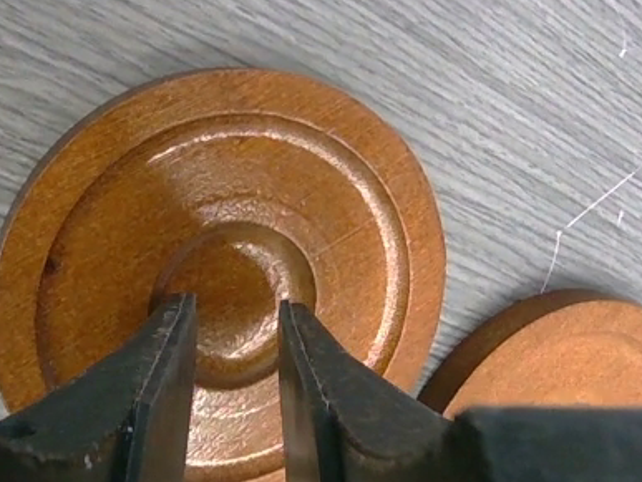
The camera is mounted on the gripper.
How far from the camera would you say the surface at (470, 80) is? Roughly is fine. Answer: Approximately 7 inches
which is nearer, the surface at (616, 187) or the surface at (340, 356) Answer: The surface at (340, 356)
I'd like to know the distance between the surface at (340, 356) and the surface at (55, 27). Roughly is fine. Answer: Approximately 3 inches
Please report the distance between the lens and the surface at (55, 27). Roughly is fine. Answer: Approximately 5 inches
I want to know how far the surface at (231, 428) is from the camera. Roughly is fine. Answer: Approximately 6 inches
Say the depth of the surface at (10, 295). Roughly is fine. Answer: Approximately 5 inches
Say whether the surface at (420, 78) is located less than 4 inches from the camera that shot this. Answer: No
Not the pixel distance, the real one: how far is the surface at (10, 295) from the surface at (420, 78)? Roughly is fine. Answer: Approximately 4 inches
